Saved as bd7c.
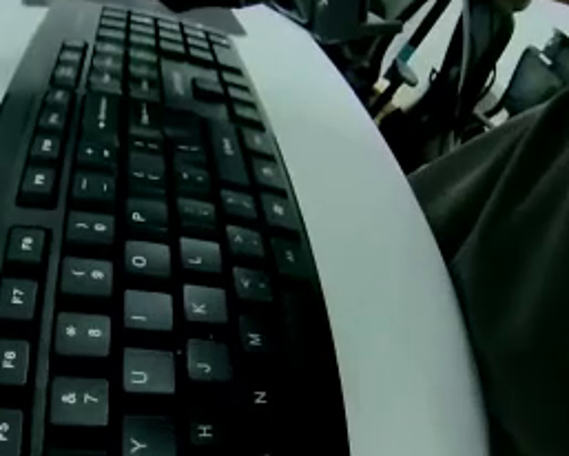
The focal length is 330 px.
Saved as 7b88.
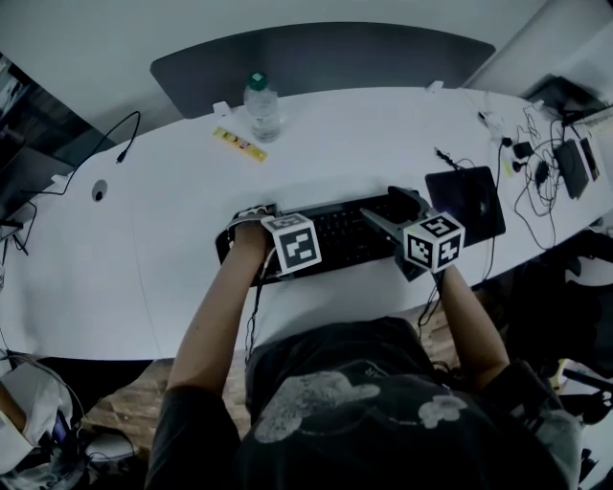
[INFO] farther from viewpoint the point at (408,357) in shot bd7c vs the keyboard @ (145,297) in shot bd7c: point at (408,357) in shot bd7c
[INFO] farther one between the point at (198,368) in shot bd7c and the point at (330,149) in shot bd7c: point at (330,149) in shot bd7c
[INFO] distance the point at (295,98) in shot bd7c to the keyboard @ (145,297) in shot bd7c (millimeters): 240
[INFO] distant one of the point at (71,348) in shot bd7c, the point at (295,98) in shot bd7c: point at (295,98) in shot bd7c
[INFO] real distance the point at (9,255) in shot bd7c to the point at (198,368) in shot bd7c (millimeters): 74
